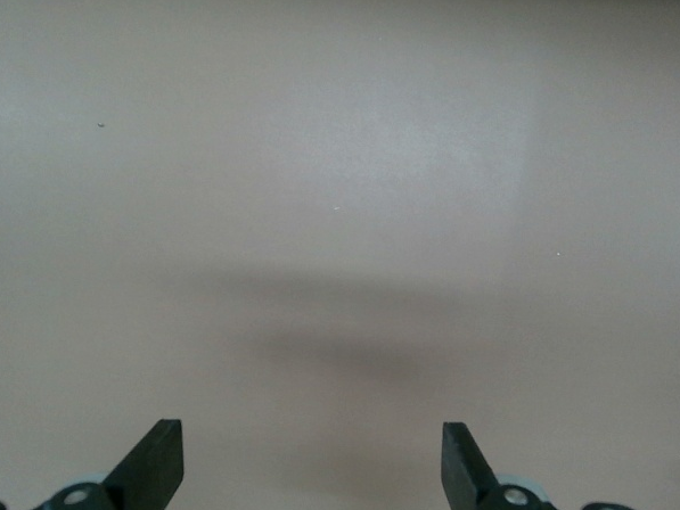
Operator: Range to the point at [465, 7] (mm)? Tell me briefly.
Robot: The point at [465, 7] lies at roughly 502 millimeters from the camera.
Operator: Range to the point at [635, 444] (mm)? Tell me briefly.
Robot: The point at [635, 444] lies at roughly 543 millimeters from the camera.
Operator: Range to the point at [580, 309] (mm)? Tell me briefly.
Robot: The point at [580, 309] lies at roughly 530 millimeters from the camera.
